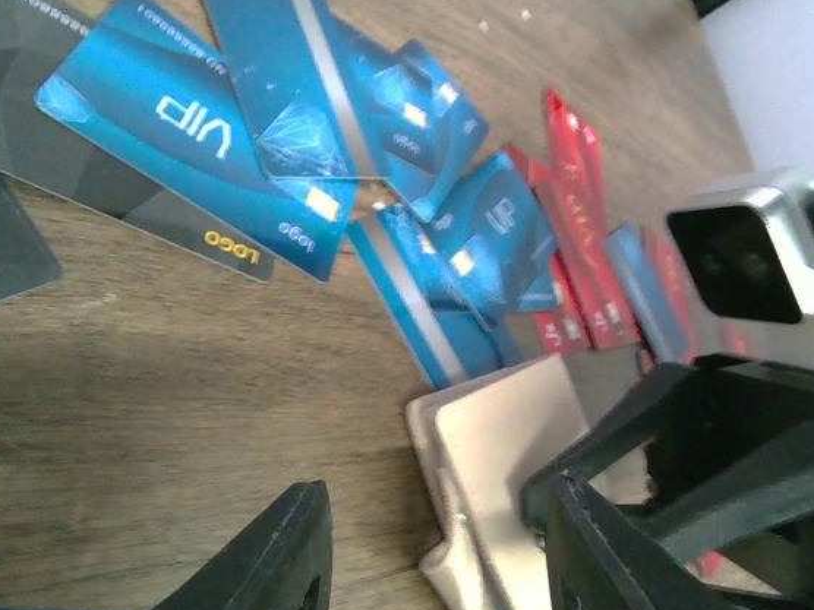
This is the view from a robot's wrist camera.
L/R of the black VIP card @ [22, 29] w.r.t. gripper = left
TCP correction for the blue card @ [142, 87] = left: 0.080 metres, up: 0.060 metres
the black VIP card @ [22, 29] vertical displacement from end effector boresight, wrist camera = up: 0.074 metres
the red card @ [574, 201] side relative to gripper (left/right) = right
fingertip plane to the blue card @ [142, 87] = 0.092 metres
depth at the red card @ [574, 201] = 0.310 metres
